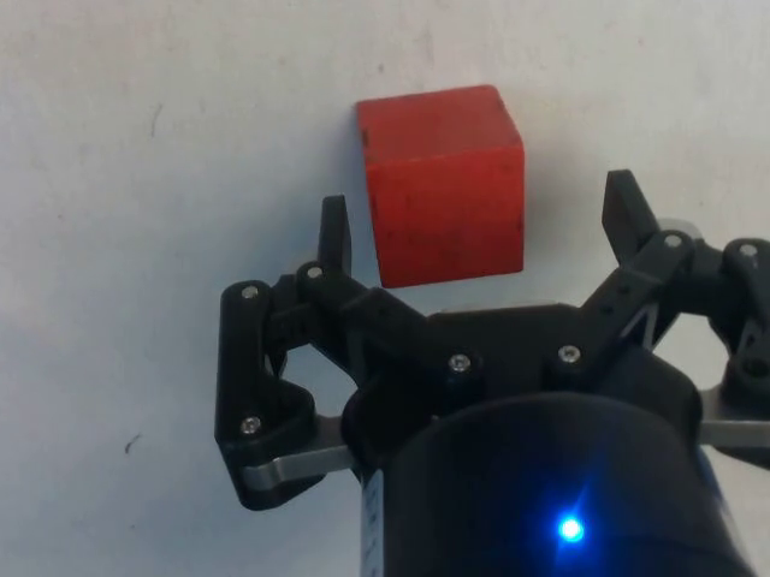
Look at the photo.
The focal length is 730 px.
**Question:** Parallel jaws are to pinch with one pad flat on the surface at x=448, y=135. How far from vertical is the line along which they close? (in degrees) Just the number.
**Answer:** 90

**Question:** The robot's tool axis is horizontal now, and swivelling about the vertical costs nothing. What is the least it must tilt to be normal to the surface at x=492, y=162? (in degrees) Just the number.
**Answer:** 86

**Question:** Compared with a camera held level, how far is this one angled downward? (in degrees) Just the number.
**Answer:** 53

